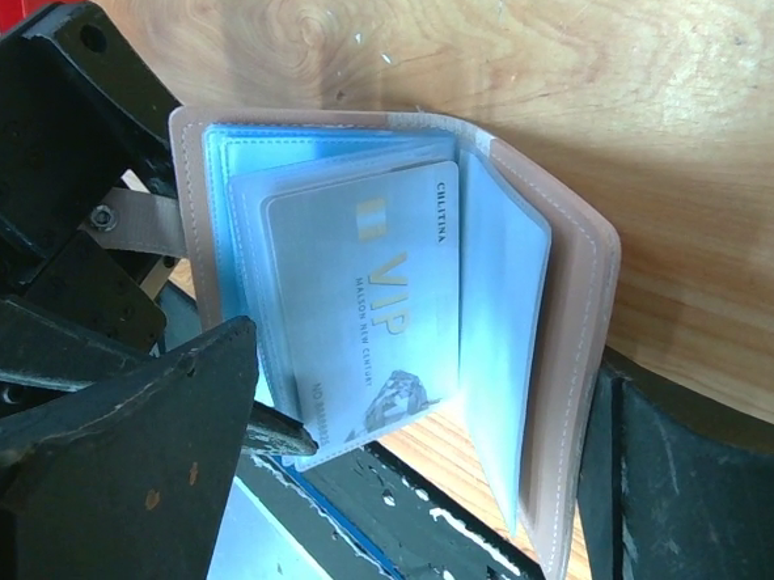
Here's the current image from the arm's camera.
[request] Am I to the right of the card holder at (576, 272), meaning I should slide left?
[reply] No
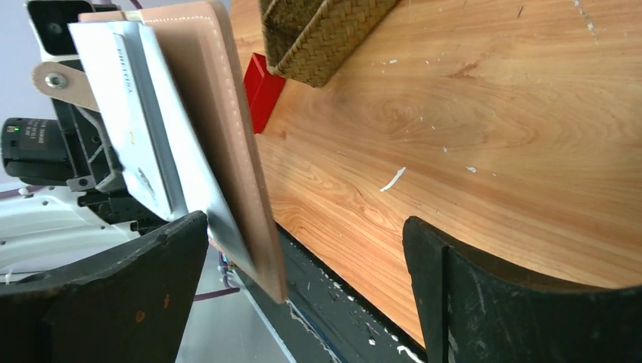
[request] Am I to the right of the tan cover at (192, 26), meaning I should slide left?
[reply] Yes
